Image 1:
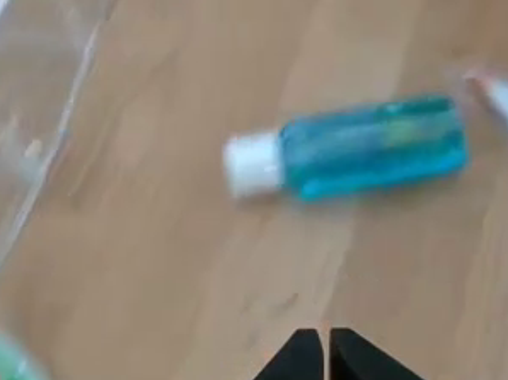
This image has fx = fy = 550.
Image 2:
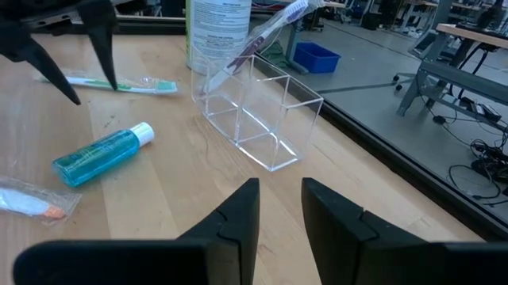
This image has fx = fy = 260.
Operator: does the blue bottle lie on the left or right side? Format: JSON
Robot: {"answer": "left"}
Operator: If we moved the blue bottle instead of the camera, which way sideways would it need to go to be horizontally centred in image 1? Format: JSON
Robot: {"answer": "left"}
